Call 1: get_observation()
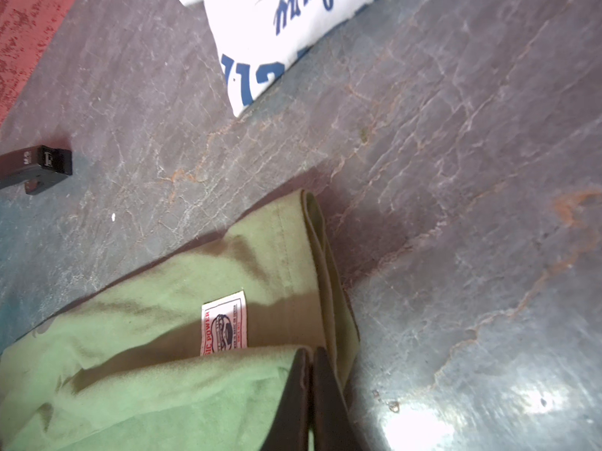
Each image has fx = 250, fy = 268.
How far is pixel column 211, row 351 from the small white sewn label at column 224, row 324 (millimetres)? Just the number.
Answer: 21
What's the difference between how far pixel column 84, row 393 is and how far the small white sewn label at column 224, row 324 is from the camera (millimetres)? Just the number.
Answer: 52
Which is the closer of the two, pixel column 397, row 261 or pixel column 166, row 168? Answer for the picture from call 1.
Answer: pixel column 397, row 261
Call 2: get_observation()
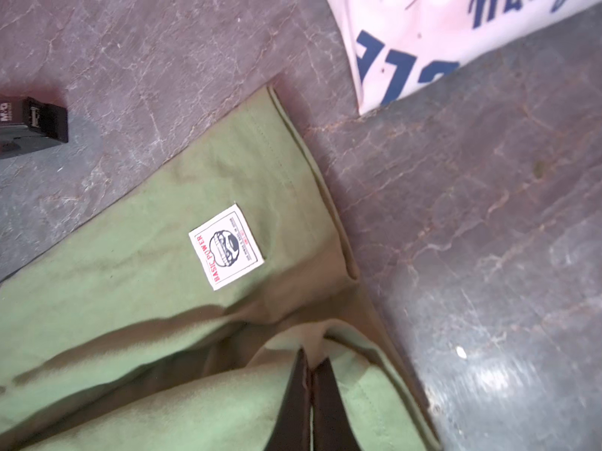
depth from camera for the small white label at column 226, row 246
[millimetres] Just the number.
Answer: 161
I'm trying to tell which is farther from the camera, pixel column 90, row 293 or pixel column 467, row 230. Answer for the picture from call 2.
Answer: pixel column 90, row 293
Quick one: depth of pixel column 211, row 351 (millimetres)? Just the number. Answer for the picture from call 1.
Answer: 176
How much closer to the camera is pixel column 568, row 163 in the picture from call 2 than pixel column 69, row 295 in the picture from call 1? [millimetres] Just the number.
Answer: 170
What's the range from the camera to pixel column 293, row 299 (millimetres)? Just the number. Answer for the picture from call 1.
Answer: 148
